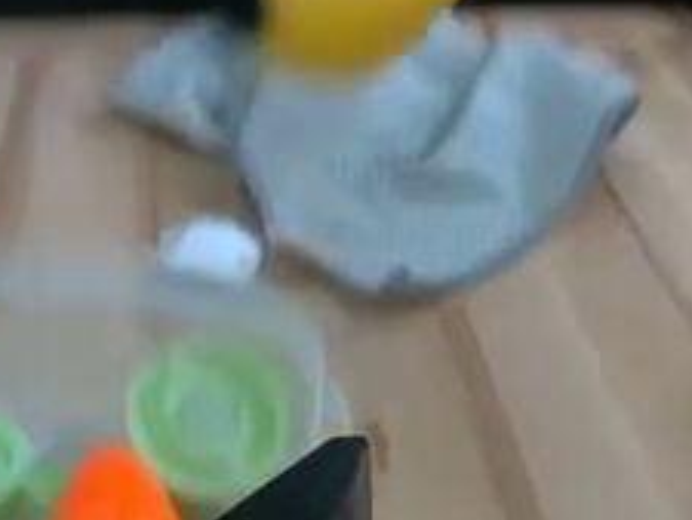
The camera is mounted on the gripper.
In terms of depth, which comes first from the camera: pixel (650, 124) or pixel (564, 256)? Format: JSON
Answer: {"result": "pixel (564, 256)"}
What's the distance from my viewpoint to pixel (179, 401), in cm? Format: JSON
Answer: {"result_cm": 32.7}
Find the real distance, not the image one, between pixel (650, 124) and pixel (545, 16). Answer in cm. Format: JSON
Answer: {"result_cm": 14.6}
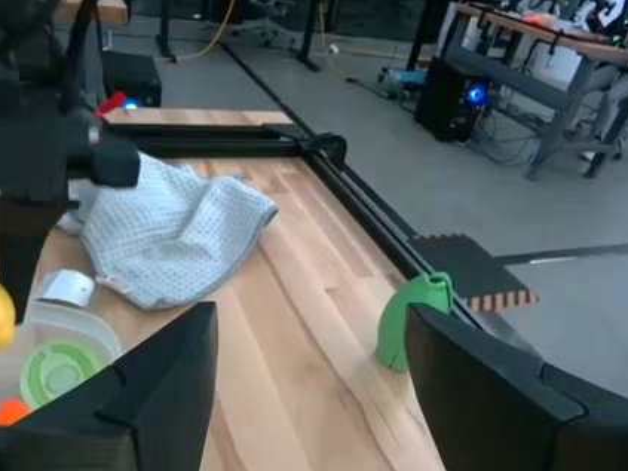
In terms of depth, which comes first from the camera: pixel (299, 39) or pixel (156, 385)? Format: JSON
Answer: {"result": "pixel (156, 385)"}
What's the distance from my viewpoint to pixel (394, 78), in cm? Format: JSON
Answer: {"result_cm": 434.0}
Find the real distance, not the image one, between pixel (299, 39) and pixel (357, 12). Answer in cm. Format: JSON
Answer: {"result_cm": 68.5}
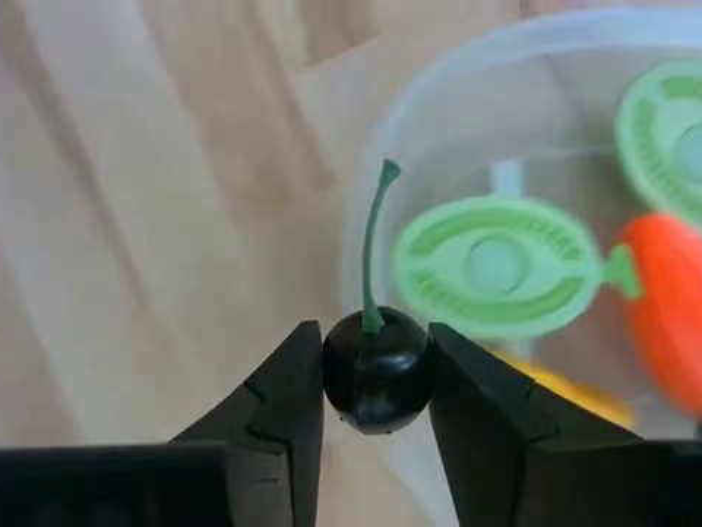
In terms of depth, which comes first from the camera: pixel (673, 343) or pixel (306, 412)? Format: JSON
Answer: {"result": "pixel (306, 412)"}
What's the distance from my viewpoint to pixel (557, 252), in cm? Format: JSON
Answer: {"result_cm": 16.3}
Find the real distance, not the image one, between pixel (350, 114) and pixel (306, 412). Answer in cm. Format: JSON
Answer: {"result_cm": 15.0}
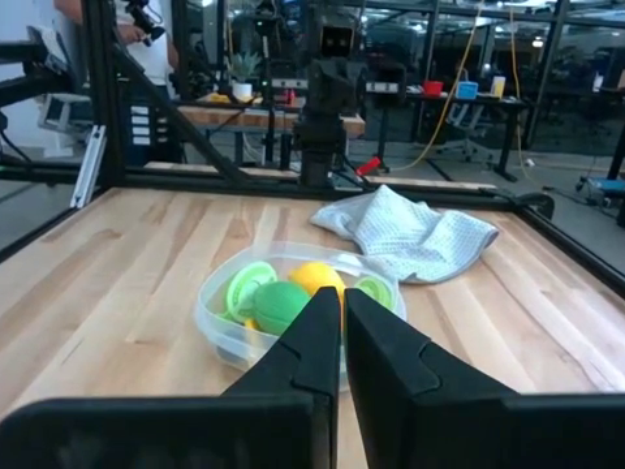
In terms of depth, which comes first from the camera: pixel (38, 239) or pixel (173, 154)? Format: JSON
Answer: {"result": "pixel (38, 239)"}
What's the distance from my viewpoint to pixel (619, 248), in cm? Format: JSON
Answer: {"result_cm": 299.9}
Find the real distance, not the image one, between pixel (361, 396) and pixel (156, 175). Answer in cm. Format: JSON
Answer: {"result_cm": 78.6}
